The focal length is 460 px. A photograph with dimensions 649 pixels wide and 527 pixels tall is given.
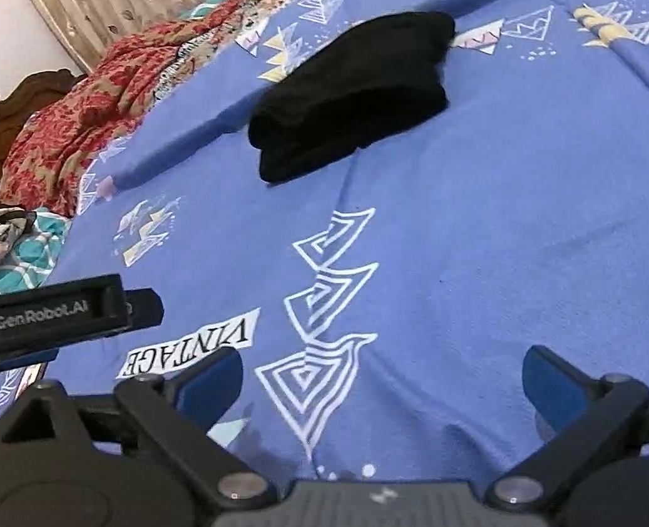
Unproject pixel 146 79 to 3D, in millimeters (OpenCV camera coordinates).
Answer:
(-408, -403, 958)

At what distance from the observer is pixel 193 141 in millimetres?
722

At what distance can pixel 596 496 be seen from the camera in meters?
0.050

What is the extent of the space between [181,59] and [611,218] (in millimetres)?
913

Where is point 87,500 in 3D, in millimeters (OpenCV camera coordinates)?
(-33, 32, 53)

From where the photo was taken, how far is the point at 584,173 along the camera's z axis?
225 mm

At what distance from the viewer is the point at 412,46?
382 millimetres

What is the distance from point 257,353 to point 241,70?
0.556 meters

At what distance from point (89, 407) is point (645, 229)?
0.695ft

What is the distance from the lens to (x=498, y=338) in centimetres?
18.9

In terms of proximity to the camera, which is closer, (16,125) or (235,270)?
(235,270)

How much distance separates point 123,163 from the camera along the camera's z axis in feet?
2.748

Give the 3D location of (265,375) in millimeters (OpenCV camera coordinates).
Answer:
(-34, 63, 262)

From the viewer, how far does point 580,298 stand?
0.576 feet

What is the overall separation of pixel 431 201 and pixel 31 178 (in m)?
1.028

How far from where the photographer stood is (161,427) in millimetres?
75

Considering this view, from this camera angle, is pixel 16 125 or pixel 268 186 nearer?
pixel 268 186

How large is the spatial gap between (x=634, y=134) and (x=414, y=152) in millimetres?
168

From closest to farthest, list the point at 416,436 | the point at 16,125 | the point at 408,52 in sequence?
the point at 416,436
the point at 408,52
the point at 16,125

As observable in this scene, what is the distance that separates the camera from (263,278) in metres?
0.348

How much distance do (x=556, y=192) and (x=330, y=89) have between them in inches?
9.40

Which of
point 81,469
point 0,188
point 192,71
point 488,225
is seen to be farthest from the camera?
point 0,188

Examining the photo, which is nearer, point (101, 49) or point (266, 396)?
point (266, 396)
